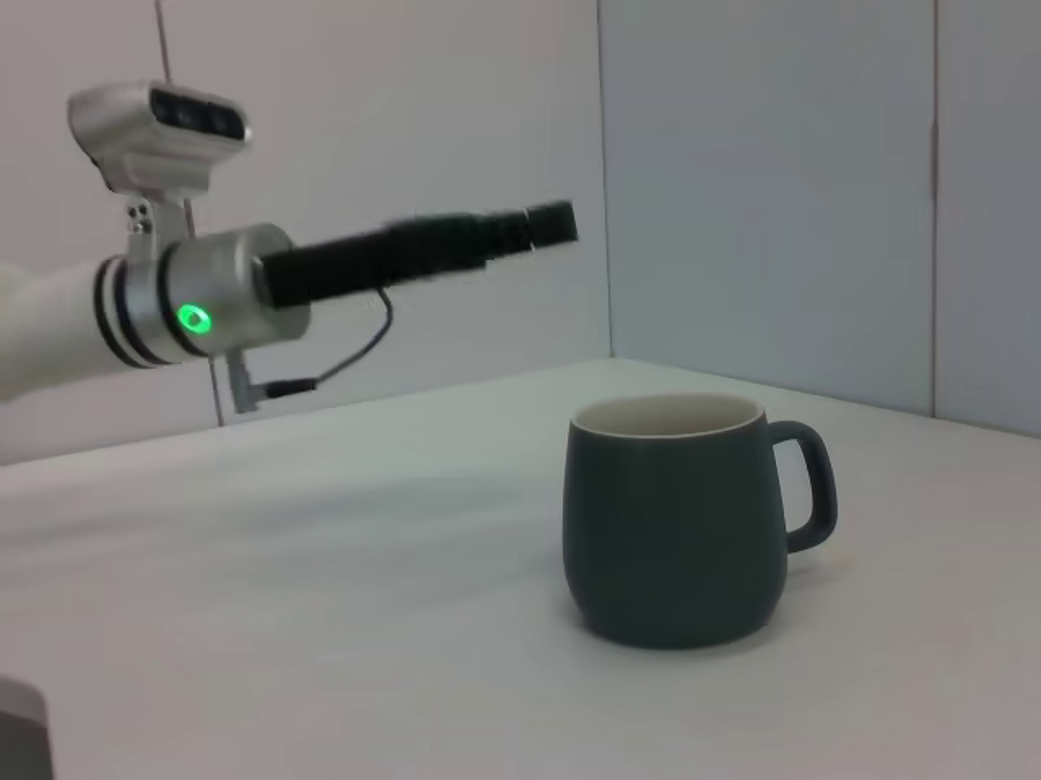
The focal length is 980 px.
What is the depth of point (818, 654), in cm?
38.4
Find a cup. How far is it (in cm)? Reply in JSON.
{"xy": [683, 522], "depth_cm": 38.3}
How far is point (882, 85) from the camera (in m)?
0.716
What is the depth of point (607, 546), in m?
0.396
